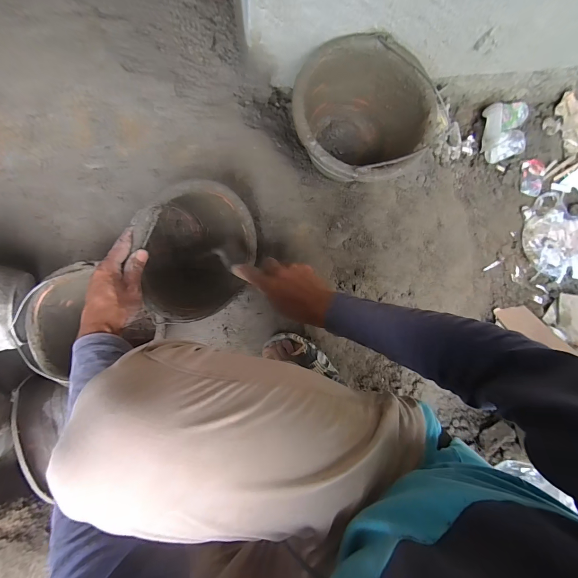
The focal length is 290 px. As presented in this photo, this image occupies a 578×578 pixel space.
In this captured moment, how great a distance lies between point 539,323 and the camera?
0.835m

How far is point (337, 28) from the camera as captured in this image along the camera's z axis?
0.493 metres

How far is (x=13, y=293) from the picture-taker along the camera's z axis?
0.571 meters

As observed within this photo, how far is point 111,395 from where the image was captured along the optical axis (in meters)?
0.206

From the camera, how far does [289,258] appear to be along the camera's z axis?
636 mm

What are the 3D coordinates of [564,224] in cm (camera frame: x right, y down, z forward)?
(85.6, -20.1, 91.4)

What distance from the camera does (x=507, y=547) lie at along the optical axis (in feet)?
0.599

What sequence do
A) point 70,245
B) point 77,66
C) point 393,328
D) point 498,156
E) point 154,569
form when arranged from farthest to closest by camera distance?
point 498,156
point 70,245
point 77,66
point 393,328
point 154,569

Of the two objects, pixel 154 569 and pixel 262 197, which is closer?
pixel 154 569

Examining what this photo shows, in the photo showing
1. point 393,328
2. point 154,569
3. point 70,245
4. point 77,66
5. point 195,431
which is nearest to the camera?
point 195,431

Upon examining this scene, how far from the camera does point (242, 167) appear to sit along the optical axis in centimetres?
60.2

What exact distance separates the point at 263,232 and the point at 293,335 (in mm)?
229

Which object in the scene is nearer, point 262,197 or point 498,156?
point 262,197

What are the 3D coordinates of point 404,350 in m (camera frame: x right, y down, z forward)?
(0.147, 0.078, 0.372)

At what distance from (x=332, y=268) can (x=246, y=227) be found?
8.34 inches

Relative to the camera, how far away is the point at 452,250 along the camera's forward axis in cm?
77.1

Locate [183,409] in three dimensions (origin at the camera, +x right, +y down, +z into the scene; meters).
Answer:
(-0.075, 0.085, 0.208)

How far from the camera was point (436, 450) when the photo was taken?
374 mm

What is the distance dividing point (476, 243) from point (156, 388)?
0.903 metres

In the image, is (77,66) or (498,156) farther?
(498,156)

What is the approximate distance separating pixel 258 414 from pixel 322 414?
0.227ft

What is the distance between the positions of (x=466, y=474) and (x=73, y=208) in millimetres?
836

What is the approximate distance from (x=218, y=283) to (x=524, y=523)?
0.632 metres
